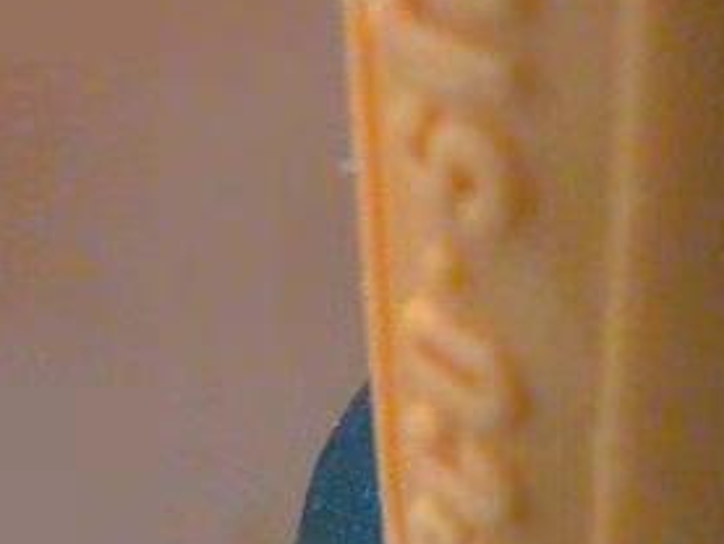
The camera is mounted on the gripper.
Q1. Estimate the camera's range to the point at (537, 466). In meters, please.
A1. 0.063 meters

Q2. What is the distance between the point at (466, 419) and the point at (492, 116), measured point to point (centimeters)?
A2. 2.0 centimeters

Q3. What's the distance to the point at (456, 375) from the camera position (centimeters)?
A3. 6.5 centimeters

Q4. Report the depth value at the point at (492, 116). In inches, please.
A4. 2.1 inches

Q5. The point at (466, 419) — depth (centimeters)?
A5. 6.6 centimeters

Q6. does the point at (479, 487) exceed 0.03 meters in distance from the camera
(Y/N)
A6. Y

